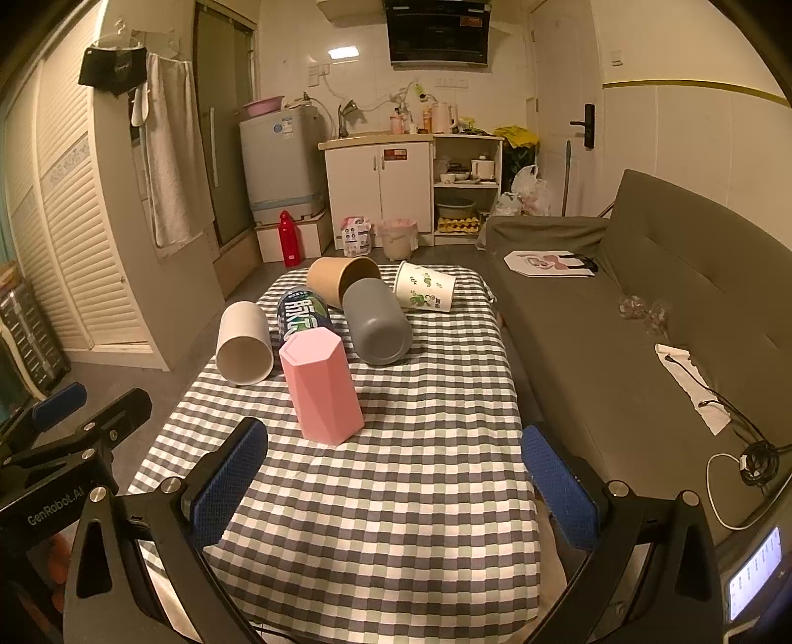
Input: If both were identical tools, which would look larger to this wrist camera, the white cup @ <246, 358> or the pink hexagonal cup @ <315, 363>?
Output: The pink hexagonal cup
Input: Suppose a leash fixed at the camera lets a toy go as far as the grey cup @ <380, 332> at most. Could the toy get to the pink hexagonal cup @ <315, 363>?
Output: Yes
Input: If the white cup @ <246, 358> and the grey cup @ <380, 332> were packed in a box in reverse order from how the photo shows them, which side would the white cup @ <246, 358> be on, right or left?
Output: Right
